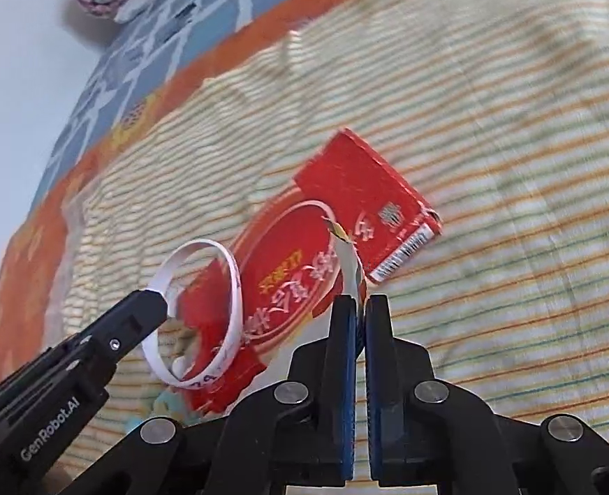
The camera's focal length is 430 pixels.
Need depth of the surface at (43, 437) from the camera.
I'd estimate 11 cm.
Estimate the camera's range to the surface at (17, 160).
Estimated at 90 cm.
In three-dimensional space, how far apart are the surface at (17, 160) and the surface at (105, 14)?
About 52 cm.
